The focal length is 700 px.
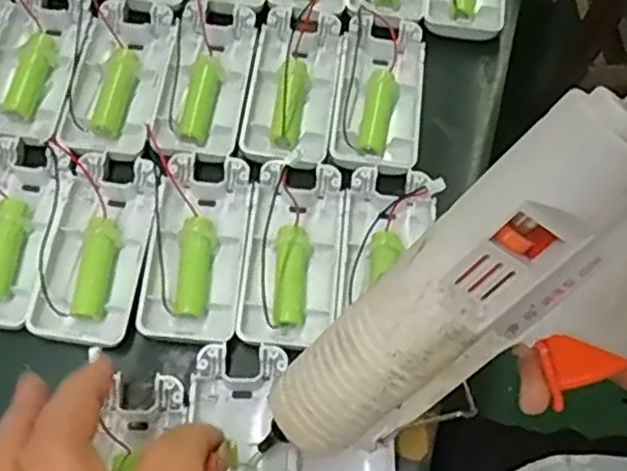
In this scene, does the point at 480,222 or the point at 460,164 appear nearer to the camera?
the point at 480,222

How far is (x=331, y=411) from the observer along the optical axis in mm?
265

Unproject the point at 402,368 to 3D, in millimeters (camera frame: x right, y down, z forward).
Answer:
(32, 47, 249)

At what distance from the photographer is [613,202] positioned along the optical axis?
8.23 inches

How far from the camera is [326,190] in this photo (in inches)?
14.08

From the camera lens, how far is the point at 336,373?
0.26 m

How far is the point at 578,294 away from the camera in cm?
24.1

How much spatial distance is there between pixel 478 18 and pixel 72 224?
0.25m

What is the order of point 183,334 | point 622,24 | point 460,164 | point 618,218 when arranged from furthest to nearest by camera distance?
point 622,24, point 460,164, point 183,334, point 618,218

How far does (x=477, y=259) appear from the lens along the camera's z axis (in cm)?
23.0

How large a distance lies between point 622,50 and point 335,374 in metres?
1.06

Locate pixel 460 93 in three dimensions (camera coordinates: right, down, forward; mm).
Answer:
(81, -79, 391)

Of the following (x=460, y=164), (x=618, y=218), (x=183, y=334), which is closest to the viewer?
(x=618, y=218)

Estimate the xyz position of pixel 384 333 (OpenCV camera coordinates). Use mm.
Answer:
(25, 34, 247)

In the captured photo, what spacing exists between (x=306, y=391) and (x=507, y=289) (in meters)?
0.09

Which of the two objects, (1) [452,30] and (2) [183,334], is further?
(1) [452,30]

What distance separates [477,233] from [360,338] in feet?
0.19

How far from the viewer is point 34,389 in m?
0.25

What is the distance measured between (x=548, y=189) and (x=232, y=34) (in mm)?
235

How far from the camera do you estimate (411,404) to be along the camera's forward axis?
0.27 metres

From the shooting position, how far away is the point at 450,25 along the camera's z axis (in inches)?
15.60

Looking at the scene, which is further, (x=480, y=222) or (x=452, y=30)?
(x=452, y=30)
